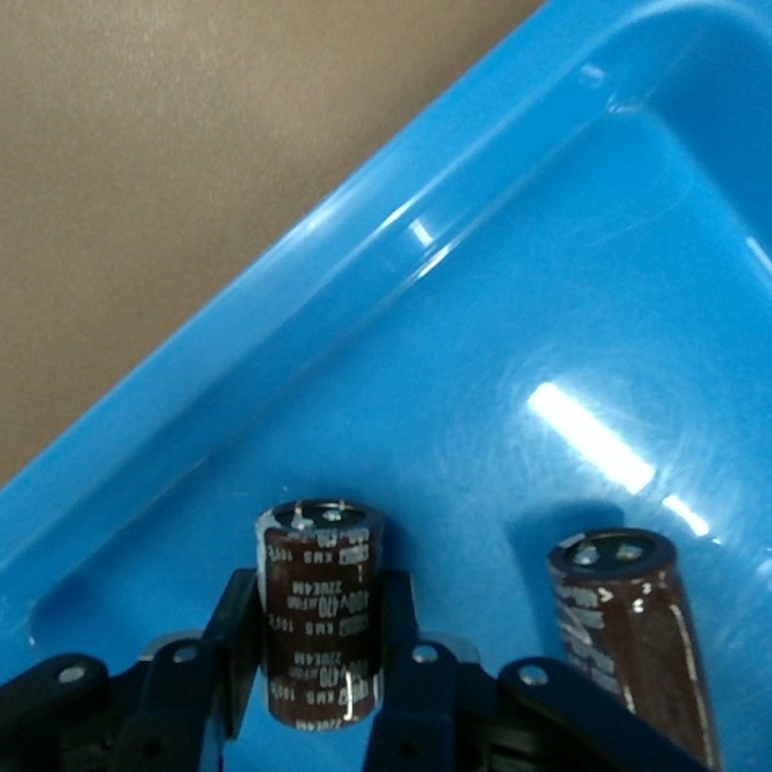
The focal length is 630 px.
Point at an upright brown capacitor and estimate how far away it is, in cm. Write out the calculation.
Position in the image: (322, 620)
Edge pixels: (319, 500), (319, 730)
Span in pixels = 730 - 500 = 230 px
Actual span ≈ 5.2 cm
Distance = focal length · actual span / span in pixels = 630 · 5.2 / 230 = 14.2 cm
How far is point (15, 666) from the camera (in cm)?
16.1
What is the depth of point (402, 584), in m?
0.151
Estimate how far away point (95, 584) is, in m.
0.166
